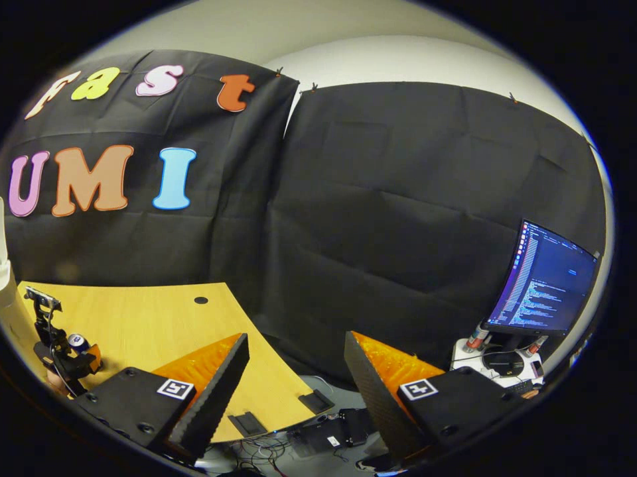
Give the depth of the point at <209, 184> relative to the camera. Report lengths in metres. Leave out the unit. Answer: 0.929
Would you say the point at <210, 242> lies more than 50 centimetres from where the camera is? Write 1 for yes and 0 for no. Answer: 1
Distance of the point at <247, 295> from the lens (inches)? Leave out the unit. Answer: 52.2
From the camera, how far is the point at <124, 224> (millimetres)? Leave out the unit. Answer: 638
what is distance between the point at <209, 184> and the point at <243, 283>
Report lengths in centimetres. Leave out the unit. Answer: 71.1
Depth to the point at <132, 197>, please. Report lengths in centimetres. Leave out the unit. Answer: 64.0
